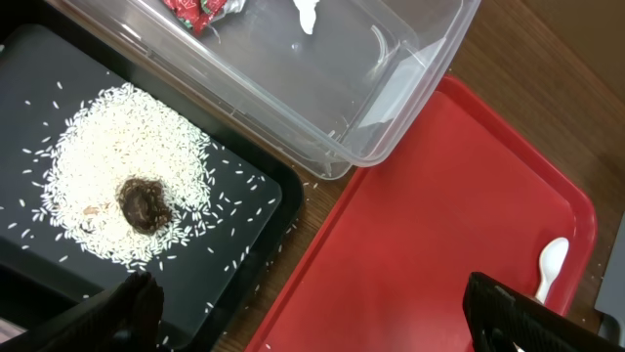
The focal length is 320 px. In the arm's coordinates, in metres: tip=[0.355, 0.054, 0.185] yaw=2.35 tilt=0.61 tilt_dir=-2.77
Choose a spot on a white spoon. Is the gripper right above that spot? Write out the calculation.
White spoon: pixel (554, 252)
Going straight down, the gripper lands at: (253, 234)
Error right in the picture ≈ 0.344 m
Error up in the picture ≈ -0.026 m
Picture right, in the arm's axes = (cos(yaw), sin(yaw)) = (cos(2.35), sin(2.35)) = (-0.703, 0.711)
Picture up, in the arm's axes = (-sin(yaw), cos(yaw)) = (-0.711, -0.703)
Move = error right * picture right + error up * picture up = 0.344 * (-0.703, 0.711) + (-0.026) * (-0.711, -0.703) = (-0.223, 0.263) m
Target = tip + move = (0.355, 0.054) + (-0.223, 0.263) = (0.132, 0.317) m
Distance to move = sqrt((-0.223)^2 + 0.263^2) = 0.345 m
Lined up (within 0.02 m)? 0.345 >= 0.02, so no
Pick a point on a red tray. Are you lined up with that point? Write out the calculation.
Red tray: pixel (459, 209)
Going straight down, the gripper lands at: (253, 234)
Error right in the picture ≈ 0.220 m
Error up in the picture ≈ 0.023 m
Picture right, in the arm's axes = (cos(yaw), sin(yaw)) = (cos(2.35), sin(2.35)) = (-0.703, 0.711)
Picture up, in the arm's axes = (-sin(yaw), cos(yaw)) = (-0.711, -0.703)
Move = error right * picture right + error up * picture up = 0.220 * (-0.703, 0.711) + 0.023 * (-0.711, -0.703) = (-0.171, 0.140) m
Target = tip + move = (0.355, 0.054) + (-0.171, 0.140) = (0.184, 0.194) m
Distance to move = sqrt((-0.171)^2 + 0.140^2) = 0.221 m
Lined up (within 0.02 m)? 0.221 >= 0.02, so no
